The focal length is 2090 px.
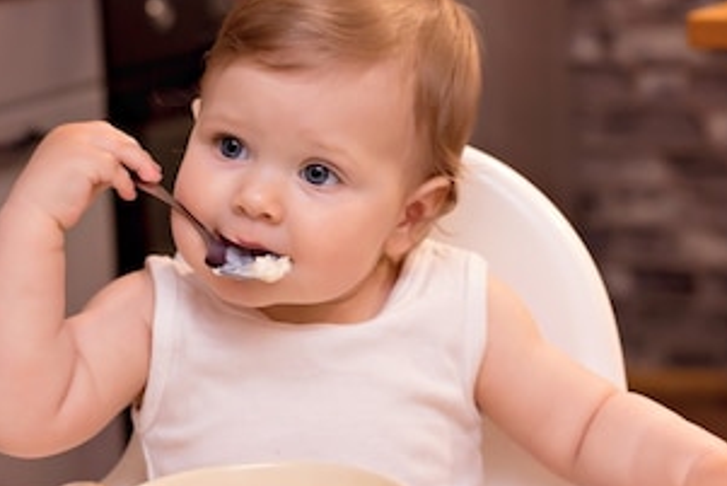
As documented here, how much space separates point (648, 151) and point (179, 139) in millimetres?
1220

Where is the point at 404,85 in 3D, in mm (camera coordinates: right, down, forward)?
(24, -93, 1237)

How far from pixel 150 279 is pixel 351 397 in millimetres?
146

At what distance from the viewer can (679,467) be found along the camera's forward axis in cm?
119

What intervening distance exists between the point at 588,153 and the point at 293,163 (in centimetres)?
282

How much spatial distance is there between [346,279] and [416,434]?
0.13 m

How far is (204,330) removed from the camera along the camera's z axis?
1318 millimetres

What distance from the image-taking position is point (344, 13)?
3.96ft

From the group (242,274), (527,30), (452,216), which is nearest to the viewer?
(242,274)

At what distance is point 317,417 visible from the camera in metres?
1.32

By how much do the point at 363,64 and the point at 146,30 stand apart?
169cm

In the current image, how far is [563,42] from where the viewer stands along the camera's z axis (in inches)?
154

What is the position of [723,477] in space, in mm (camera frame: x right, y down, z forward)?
(199, 130, 1146)

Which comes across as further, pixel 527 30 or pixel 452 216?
pixel 527 30

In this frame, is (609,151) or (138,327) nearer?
(138,327)

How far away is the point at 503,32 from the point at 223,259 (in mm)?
2544

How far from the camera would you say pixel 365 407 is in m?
1.32

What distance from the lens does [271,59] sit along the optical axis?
3.91 feet

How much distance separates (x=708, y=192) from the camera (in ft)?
12.8

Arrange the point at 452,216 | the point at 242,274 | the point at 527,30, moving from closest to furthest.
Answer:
the point at 242,274 → the point at 452,216 → the point at 527,30

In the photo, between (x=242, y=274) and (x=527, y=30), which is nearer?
(x=242, y=274)

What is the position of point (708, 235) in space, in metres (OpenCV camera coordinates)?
(0.65, -0.01, 3.92)

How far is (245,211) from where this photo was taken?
1179mm
